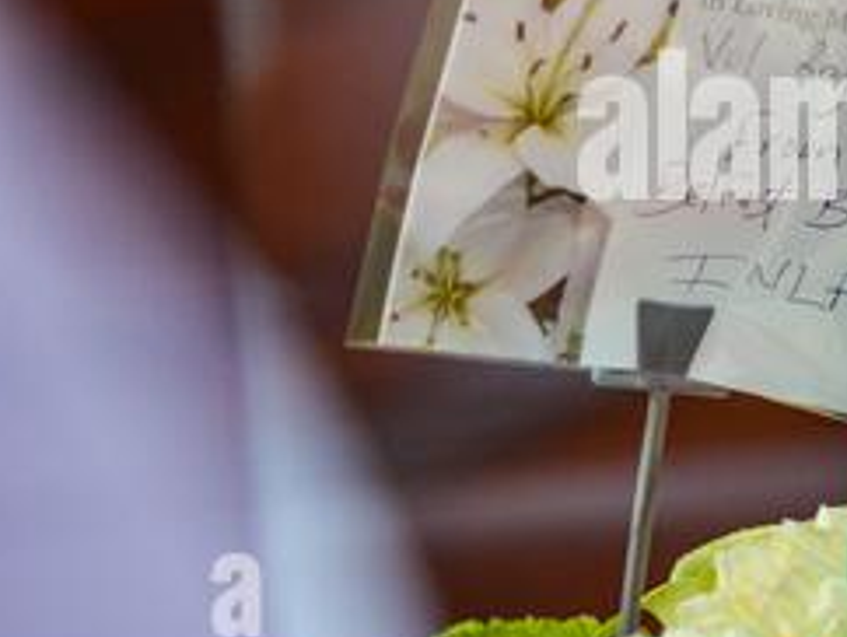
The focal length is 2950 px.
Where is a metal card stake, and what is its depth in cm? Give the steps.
Location: (659, 390)
Opposite edges: (624, 635), (673, 306)
Size in pixels = √((673 − 624)² + (635 − 306)²) = 333 px
Real size ≈ 5.4 cm
Distance from the camera = focal length × real size ÷ size in pixels = 2950 × 5.4 ÷ 333 = 47.8 cm
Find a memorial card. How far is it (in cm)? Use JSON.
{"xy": [698, 159], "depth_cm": 48.1}
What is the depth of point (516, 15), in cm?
45.6
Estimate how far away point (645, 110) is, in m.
0.472
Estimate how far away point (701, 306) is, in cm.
48.3
